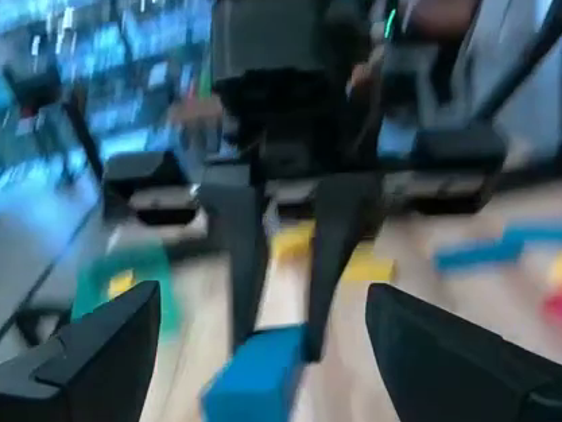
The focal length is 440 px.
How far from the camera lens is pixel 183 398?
17.18 inches

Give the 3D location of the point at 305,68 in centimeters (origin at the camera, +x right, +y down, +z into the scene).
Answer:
(0.8, -5.3, 16.5)

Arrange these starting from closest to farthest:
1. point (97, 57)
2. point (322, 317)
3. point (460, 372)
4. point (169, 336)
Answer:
point (460, 372), point (322, 317), point (169, 336), point (97, 57)

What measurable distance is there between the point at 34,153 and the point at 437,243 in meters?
4.25

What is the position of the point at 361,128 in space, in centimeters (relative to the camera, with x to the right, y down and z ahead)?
(3.7, -3.8, 21.3)

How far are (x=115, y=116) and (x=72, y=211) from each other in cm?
94.6

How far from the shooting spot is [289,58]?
165 millimetres

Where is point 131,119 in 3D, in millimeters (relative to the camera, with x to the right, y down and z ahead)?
(-1365, -836, 3862)

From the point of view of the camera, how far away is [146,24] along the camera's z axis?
12.104ft

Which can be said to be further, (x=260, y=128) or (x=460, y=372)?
(x=260, y=128)

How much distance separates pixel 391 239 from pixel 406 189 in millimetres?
421

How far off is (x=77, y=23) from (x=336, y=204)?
166.80 inches

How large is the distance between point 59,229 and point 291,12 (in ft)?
12.40

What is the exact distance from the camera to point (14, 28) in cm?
363.4

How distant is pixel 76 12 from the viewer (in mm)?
3629

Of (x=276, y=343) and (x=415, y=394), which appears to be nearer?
(x=415, y=394)

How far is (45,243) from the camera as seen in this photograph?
3269mm

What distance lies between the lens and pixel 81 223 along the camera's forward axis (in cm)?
349.6

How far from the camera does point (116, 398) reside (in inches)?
2.80

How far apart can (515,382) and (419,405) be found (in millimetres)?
26

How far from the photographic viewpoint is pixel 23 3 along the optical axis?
358.4cm

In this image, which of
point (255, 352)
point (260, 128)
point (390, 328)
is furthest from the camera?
point (260, 128)
